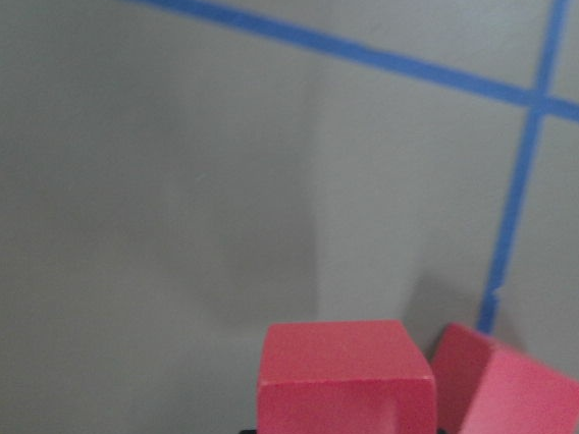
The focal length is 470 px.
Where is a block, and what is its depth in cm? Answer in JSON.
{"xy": [339, 379], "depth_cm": 14.1}
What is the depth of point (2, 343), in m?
0.239
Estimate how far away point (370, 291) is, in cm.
26.0
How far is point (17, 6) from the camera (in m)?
0.243
